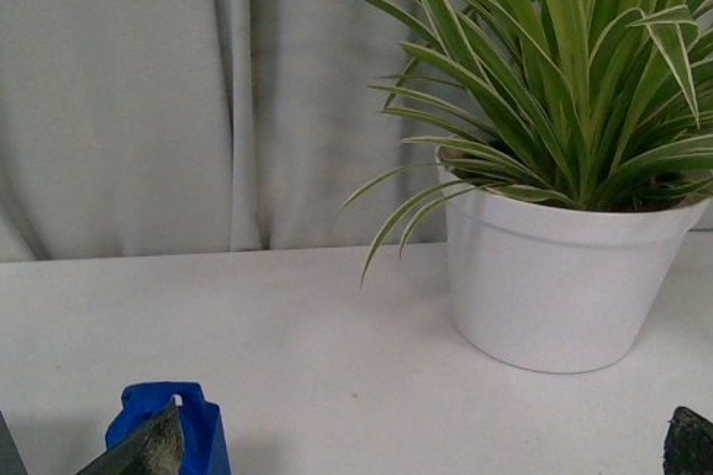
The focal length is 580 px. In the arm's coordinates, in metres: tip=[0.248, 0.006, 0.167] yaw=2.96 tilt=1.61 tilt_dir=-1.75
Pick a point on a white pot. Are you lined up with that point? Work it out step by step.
White pot: pixel (562, 276)
Where the gripper would land if lowered straight down: below the image
Offset right in the image ≈ 0.112 m
Offset up in the image ≈ 0.245 m
Image right, in the arm's axes = (cos(yaw), sin(yaw)) = (cos(2.96), sin(2.96)) = (-0.984, 0.181)
Image up, in the arm's axes = (-sin(yaw), cos(yaw)) = (-0.181, -0.984)
Move = offset right × image right + offset up × image up = 0.112 × (-0.984, 0.181) + 0.245 × (-0.181, -0.984) = (-0.155, -0.221) m
New position = tip + move = (0.248, 0.006) + (-0.155, -0.221) = (0.093, -0.215) m
Length of the move = √((-0.155)² + (-0.221)²) = 0.270 m
Lined up (within 0.02 m)? 0.270 ≥ 0.02, so no
